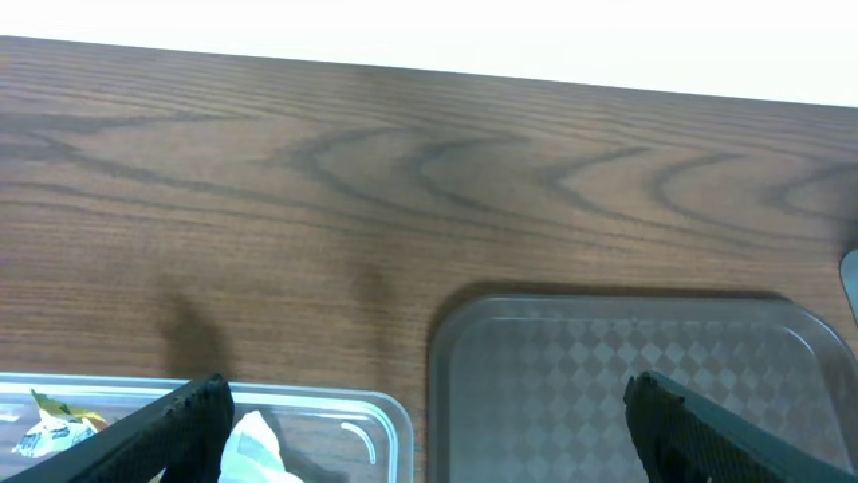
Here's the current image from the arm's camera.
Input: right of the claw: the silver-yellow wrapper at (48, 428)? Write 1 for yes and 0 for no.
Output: 0
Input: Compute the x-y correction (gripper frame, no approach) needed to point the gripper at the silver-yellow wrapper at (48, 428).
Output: 22.1 cm to the left, then 13.4 cm down
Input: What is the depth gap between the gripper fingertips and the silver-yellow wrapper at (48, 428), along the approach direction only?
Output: 10.5 cm
